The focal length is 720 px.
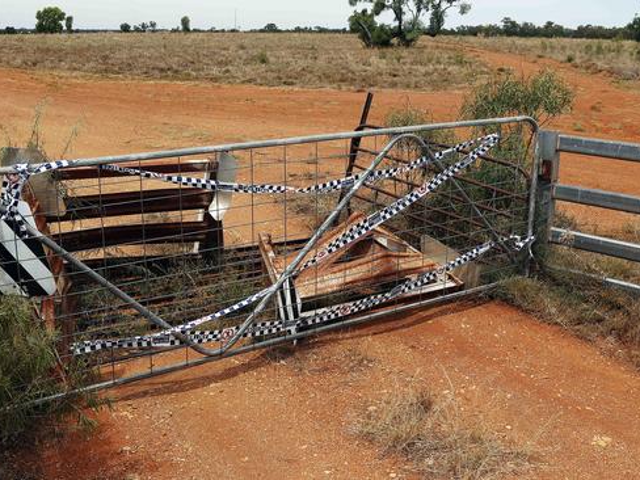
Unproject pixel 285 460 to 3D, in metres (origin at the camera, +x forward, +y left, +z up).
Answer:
(4.14, 0.20, -1.27)

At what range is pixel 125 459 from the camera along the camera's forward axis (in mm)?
4071

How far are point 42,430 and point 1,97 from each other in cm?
2128

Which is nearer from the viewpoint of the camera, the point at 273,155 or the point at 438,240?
the point at 438,240

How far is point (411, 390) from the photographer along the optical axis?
472 cm

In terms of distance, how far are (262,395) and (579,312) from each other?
2.85 m

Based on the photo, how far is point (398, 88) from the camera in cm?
2884

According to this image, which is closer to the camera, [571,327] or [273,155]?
[571,327]

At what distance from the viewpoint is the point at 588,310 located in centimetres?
610

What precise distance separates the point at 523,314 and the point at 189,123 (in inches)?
543

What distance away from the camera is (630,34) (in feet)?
261

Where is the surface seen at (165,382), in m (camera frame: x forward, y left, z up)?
(4.96, 1.07, -0.99)

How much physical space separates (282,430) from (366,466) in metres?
0.63

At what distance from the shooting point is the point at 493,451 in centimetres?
407

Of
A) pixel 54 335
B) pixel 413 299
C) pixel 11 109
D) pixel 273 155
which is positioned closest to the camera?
pixel 54 335

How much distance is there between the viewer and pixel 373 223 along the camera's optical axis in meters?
5.76

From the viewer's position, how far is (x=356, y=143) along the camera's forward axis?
760 cm

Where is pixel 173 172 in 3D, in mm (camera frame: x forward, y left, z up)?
(6378, 1305, 603)

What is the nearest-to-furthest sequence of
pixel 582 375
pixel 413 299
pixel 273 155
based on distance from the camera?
1. pixel 582 375
2. pixel 413 299
3. pixel 273 155

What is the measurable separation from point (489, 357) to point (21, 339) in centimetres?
336

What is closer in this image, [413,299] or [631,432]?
[631,432]

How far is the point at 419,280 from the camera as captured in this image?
6.10 metres

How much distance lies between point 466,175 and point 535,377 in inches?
122
